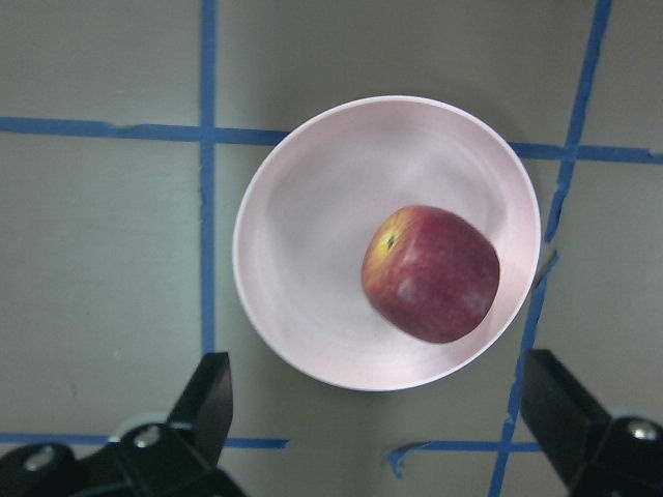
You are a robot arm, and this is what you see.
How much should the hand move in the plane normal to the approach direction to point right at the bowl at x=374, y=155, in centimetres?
right: 0.7cm and up: 6.4cm
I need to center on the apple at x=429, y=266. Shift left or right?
right
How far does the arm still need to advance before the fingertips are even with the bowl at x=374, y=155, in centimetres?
approx. 17.1cm
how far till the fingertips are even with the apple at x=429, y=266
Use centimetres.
approx. 10.6cm
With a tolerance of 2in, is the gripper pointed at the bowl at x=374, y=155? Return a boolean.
false
